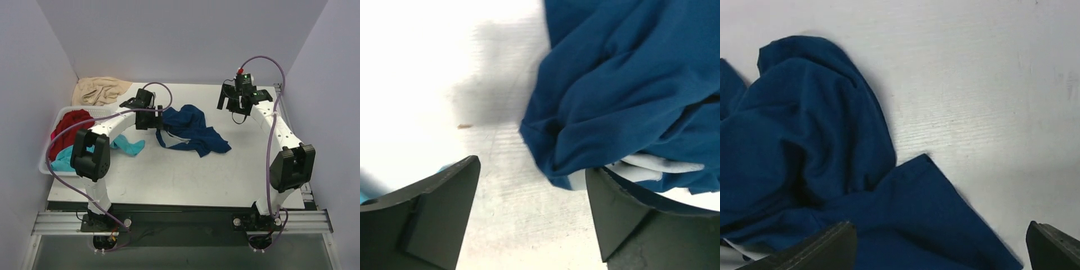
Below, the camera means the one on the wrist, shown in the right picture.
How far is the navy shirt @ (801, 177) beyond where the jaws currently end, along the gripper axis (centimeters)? Around 13.0cm.
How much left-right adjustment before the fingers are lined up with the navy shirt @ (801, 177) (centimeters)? Left 13.4cm.
